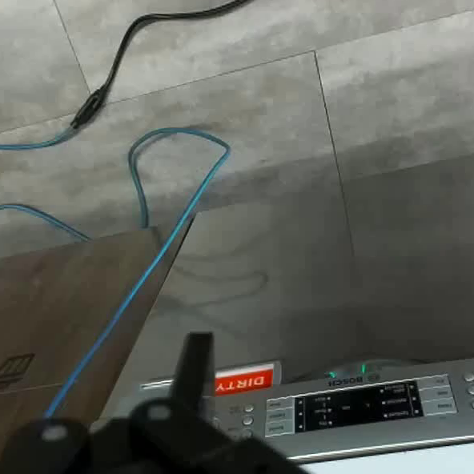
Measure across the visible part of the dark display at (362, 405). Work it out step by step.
True span ≈ 11.6 cm
Edges: (295, 414), (418, 398)
Apparent span = sqrt((418 - 295)^2 + (414 - 398)^2) = 124 px
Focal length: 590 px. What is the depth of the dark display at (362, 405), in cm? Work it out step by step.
Depth = focal length * true span / apparent span = 590 * 11.6 / 124 = 55.2 cm
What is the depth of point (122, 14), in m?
1.095
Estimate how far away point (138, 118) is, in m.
1.192
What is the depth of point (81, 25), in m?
1.115
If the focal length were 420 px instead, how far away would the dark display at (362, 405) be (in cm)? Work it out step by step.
Depth = focal length * true span / apparent span = 420 * 11.6 / 124 = 39.3 cm
